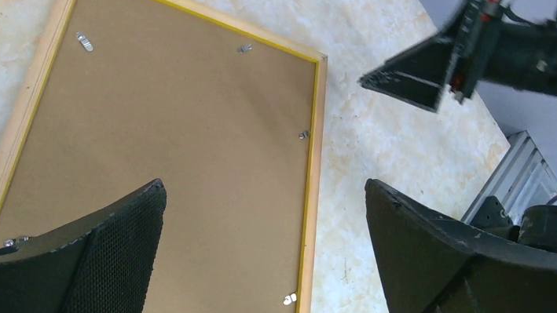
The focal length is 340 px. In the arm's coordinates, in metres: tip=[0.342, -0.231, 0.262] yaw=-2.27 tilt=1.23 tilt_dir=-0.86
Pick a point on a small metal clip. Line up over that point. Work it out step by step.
Small metal clip: pixel (82, 38)
Going straight down, the gripper lands at: (171, 230)
Offset right in the image ~ -0.115 m
Offset up in the image ~ 0.197 m
Image right, in the arm's axes = (cos(yaw), sin(yaw)) = (cos(-2.27), sin(-2.27)) = (-0.644, -0.765)
Image up, in the arm's axes = (-sin(yaw), cos(yaw)) = (0.765, -0.644)
Move = offset right * image right + offset up * image up = -0.115 * (-0.644, -0.765) + 0.197 * (0.765, -0.644) = (0.225, -0.039) m
Goal = tip + move = (0.342, -0.231) + (0.225, -0.039) = (0.567, -0.270) m
Distance to move = sqrt(0.225**2 + (-0.039)**2) = 0.228 m
Already lined up (within 0.02 m)? 0.228 >= 0.02, so no
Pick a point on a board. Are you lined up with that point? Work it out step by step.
Board: pixel (175, 108)
Going straight down, the gripper lands at: (171, 230)
Offset right in the image ~ -0.009 m
Offset up in the image ~ 0.135 m
Image right, in the arm's axes = (cos(yaw), sin(yaw)) = (cos(-2.27), sin(-2.27)) = (-0.644, -0.765)
Image up, in the arm's axes = (-sin(yaw), cos(yaw)) = (0.765, -0.644)
Move = offset right * image right + offset up * image up = -0.009 * (-0.644, -0.765) + 0.135 * (0.765, -0.644) = (0.109, -0.080) m
Goal = tip + move = (0.342, -0.231) + (0.109, -0.080) = (0.451, -0.311) m
Distance to move = sqrt(0.109**2 + (-0.080)**2) = 0.135 m
Lined up (within 0.02 m)? 0.135 >= 0.02, so no
